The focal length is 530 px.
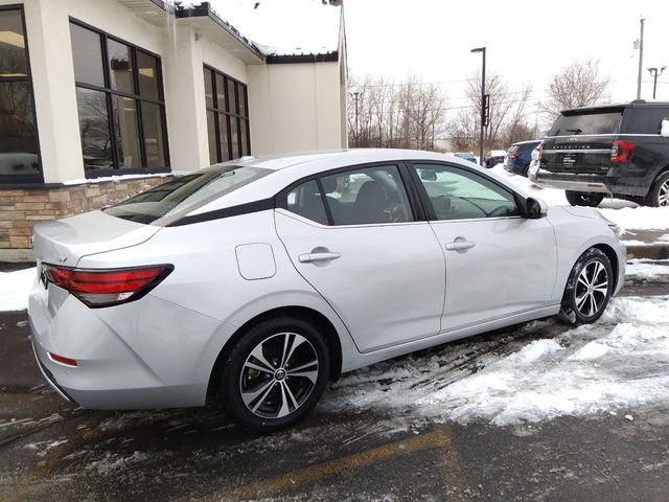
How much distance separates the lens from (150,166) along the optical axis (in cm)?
1007

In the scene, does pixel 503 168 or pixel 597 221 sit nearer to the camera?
pixel 597 221

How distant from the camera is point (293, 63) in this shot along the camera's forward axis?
14797 millimetres

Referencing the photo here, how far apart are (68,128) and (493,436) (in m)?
6.64

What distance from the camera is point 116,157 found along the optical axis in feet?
28.7

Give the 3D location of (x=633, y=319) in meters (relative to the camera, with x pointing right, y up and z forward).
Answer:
(2.60, -0.59, 4.63)

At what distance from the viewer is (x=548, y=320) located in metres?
4.68

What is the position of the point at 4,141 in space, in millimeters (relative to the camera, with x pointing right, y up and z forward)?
(-4390, 1454, 7105)

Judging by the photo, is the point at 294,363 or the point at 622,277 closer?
the point at 294,363

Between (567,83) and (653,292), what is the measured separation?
5010 cm

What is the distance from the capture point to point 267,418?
9.70 feet

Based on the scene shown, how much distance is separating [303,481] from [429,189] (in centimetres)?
202

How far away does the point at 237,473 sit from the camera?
8.71 feet

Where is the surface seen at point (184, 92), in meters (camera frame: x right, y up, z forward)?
(-2.96, 3.13, 10.54)

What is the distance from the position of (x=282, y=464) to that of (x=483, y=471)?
3.28ft

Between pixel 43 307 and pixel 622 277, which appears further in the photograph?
pixel 622 277

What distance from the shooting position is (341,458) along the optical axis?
9.04 ft

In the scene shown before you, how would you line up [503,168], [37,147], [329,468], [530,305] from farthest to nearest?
[503,168] → [37,147] → [530,305] → [329,468]

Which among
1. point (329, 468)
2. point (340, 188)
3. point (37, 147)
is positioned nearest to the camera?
point (329, 468)

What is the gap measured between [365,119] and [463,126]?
13.0 meters

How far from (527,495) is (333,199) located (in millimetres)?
1856

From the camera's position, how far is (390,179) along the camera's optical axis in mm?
3525

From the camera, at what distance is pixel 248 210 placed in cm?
291
